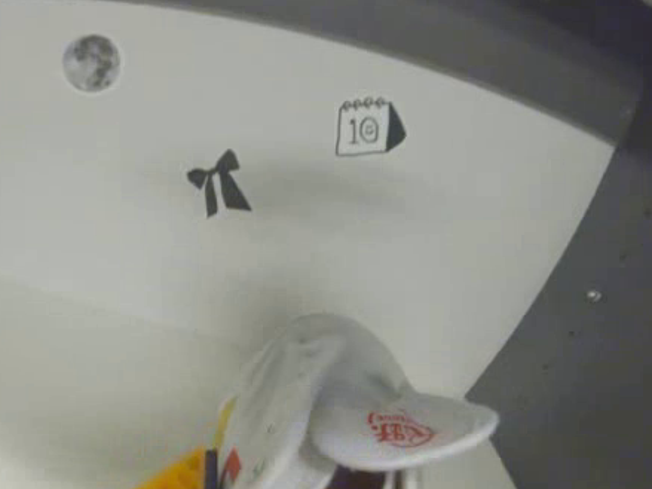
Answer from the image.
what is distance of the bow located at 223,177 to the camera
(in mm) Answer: 293 mm
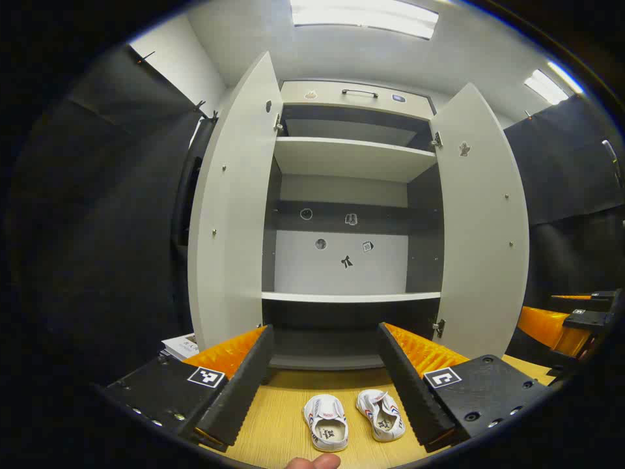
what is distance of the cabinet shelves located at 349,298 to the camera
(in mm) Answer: 424 mm
